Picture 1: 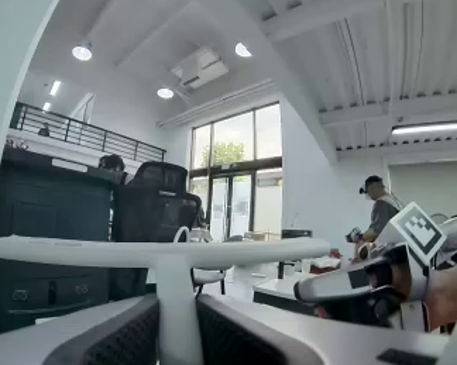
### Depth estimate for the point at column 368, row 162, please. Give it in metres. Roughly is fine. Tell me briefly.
Roughly 4.2 m.

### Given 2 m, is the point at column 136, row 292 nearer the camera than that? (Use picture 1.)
Yes.

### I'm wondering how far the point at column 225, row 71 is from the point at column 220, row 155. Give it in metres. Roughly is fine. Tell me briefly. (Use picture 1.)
Best guess: 2.4 m.

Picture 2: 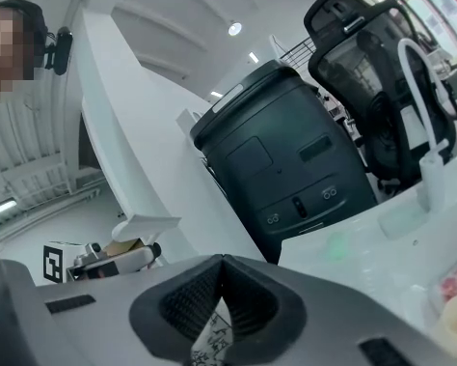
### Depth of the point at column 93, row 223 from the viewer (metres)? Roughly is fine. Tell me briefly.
Roughly 2.6 m.

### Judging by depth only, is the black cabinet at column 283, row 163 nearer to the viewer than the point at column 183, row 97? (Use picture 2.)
Yes.

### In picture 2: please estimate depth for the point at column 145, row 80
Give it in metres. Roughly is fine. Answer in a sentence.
It's about 0.5 m away.

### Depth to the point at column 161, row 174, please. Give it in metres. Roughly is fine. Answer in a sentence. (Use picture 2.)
It's about 0.4 m away.

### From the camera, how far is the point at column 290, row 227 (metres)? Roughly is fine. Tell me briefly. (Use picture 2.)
Roughly 0.5 m from the viewpoint.

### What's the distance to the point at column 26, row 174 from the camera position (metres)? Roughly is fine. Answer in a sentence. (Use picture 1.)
I'd estimate 0.5 m.

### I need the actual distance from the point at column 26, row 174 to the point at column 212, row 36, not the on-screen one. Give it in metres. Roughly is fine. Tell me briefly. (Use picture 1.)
~5.3 m

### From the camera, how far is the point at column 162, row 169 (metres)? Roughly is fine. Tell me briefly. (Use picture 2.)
0.4 m or so.

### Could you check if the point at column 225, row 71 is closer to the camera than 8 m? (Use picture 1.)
Yes.

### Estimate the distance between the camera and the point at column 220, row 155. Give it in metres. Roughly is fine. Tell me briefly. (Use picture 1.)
About 6.4 m from the camera.

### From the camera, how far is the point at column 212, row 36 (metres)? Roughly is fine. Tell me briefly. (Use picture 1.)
Depth: 4.5 m.

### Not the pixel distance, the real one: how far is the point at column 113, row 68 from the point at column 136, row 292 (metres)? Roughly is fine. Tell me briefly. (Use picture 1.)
About 6.7 m, straight-line.

